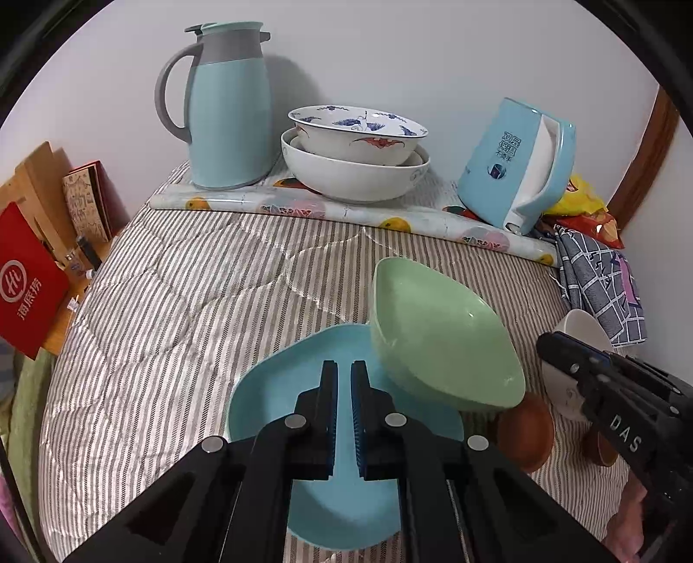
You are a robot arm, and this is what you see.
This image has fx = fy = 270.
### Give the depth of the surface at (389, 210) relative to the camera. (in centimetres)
30.3 centimetres.

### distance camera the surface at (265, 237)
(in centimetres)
28.2 centimetres.

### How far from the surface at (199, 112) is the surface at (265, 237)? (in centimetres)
19.0 centimetres.

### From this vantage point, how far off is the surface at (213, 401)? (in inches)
7.1 inches.

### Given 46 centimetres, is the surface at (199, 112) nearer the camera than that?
Yes.

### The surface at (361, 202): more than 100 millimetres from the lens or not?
Yes.

